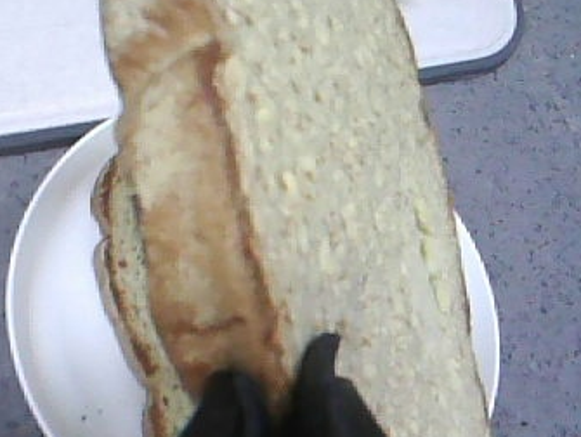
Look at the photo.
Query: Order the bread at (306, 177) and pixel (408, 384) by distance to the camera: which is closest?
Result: Between the bread at (306, 177) and pixel (408, 384), the one that comes first in depth is the bread at (306, 177).
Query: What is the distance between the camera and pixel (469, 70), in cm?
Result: From the viewpoint of this photo, pixel (469, 70) is 41.3 cm away.
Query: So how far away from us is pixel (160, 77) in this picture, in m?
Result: From the lens, pixel (160, 77) is about 0.120 m away.
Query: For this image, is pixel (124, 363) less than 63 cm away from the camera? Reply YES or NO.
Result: YES.
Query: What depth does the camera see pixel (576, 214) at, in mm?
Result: The camera sees pixel (576, 214) at a depth of 400 mm.
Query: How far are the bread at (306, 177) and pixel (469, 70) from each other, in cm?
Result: Measured in 3D, the distance from the bread at (306, 177) to pixel (469, 70) is 29.8 cm.
